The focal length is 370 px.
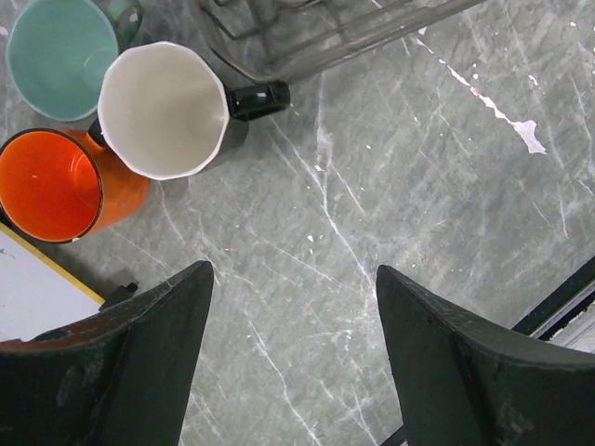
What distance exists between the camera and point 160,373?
0.342 ft

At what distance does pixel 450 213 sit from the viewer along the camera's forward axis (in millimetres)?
335

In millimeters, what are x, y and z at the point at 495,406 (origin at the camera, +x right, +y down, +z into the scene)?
(38, 35, 69)

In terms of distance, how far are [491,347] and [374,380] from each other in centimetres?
34.3

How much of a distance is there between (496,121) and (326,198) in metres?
0.162

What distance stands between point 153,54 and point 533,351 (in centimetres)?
23.9

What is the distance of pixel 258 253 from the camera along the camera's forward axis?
14.19 inches

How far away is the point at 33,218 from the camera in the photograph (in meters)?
0.292

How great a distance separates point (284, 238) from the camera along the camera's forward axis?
35.4 cm

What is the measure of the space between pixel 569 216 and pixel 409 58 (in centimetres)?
20.3

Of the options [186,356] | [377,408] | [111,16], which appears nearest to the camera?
[186,356]

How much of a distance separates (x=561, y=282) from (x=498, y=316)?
2.54 inches

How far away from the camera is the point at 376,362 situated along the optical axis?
0.377 m

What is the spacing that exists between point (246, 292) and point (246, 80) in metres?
0.203

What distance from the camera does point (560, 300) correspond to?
34.8cm

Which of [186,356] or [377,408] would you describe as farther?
[377,408]

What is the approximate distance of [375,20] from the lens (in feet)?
0.995

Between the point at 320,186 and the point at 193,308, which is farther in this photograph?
the point at 320,186

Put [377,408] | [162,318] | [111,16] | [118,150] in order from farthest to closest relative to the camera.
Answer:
[377,408] > [111,16] > [118,150] > [162,318]

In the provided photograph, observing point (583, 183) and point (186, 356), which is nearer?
point (186, 356)

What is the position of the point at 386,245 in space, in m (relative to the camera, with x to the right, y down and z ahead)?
(0.086, 0.019, 0.347)

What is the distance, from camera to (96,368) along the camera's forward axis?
7.4cm

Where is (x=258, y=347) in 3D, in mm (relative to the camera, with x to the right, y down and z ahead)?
(-40, 129, 385)
